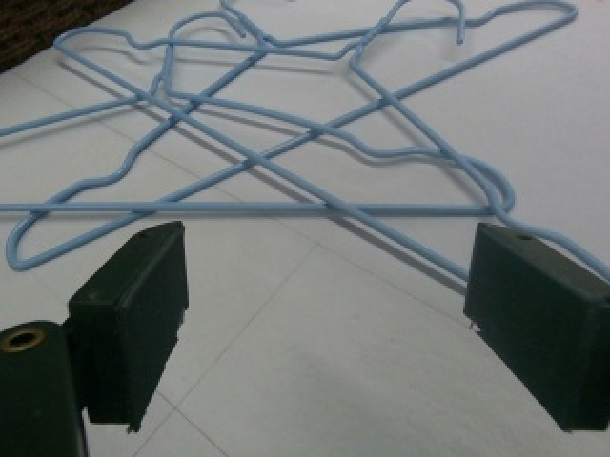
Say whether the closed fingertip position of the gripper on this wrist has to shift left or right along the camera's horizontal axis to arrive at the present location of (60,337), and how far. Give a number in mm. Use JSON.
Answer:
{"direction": "left", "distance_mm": 43}

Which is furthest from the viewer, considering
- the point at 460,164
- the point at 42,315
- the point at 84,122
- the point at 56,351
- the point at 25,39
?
the point at 25,39

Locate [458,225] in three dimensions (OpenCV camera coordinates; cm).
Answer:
(7.2, -0.1, 19.8)

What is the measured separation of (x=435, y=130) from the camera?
23.9 centimetres

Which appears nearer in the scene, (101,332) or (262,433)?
(101,332)

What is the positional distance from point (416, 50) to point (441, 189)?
13.0 cm

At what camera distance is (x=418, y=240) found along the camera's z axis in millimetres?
194

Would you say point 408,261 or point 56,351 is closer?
point 56,351

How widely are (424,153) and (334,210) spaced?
62 millimetres

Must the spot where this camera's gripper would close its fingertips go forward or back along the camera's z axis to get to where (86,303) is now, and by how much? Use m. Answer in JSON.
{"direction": "back", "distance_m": 0.048}

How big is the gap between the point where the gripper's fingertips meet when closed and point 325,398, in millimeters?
70

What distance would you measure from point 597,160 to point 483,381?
0.457ft

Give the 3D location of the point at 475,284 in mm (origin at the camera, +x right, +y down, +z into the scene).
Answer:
(39, 13, 95)

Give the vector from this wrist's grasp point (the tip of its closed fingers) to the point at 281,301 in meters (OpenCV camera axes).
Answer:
(-0.015, 0.025, 0.066)

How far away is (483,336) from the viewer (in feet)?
0.31

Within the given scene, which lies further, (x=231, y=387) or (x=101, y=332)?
(x=231, y=387)

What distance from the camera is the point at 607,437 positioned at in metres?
0.13

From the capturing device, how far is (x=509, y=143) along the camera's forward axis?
229mm

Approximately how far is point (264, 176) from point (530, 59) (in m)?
0.19

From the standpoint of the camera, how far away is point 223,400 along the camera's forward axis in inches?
6.12

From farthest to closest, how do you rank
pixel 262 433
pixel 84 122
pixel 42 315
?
pixel 84 122
pixel 42 315
pixel 262 433

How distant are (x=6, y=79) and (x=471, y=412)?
0.37 metres

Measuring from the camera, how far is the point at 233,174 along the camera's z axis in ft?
0.74

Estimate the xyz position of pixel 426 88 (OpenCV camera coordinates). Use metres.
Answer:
(0.076, -0.088, 0.263)

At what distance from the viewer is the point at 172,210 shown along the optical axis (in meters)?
0.21

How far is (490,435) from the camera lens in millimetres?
143

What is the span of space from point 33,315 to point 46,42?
0.821ft
